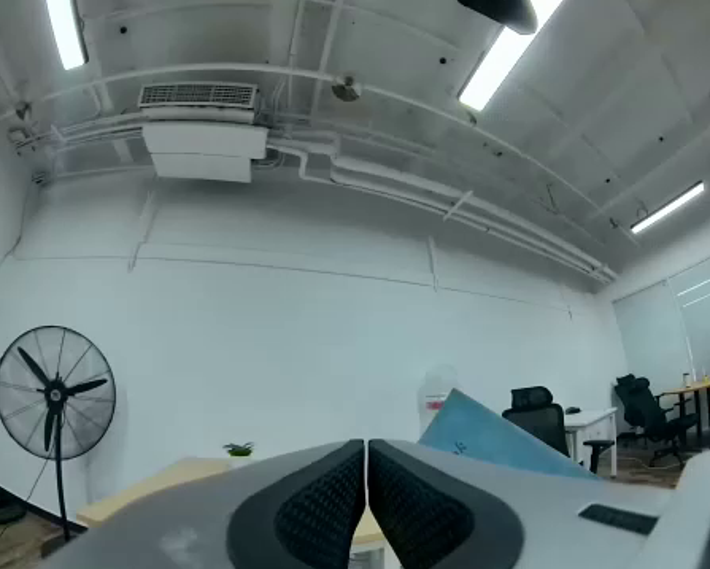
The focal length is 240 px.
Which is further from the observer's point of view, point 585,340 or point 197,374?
point 585,340

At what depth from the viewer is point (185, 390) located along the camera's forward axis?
4.101 feet

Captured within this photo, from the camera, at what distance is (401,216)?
2462mm

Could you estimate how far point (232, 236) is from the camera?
184.6 centimetres

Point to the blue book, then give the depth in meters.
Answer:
(505, 437), 0.150 meters

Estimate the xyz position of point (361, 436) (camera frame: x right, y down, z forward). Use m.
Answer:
(0.039, 1.013, 1.407)

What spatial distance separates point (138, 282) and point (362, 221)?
6.342 feet

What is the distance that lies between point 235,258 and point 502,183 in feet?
9.895

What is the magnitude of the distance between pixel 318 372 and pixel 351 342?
0.329 meters

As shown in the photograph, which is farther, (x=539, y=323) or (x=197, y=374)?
(x=539, y=323)

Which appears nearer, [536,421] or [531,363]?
[536,421]

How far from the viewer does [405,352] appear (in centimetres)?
178.3

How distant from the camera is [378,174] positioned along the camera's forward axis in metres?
1.797

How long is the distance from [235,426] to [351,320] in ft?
3.559

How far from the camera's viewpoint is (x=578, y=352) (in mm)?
2480

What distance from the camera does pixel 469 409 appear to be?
0.201 meters

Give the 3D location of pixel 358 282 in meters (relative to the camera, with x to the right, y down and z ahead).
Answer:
(0.026, -0.021, 1.954)

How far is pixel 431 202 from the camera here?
6.697ft
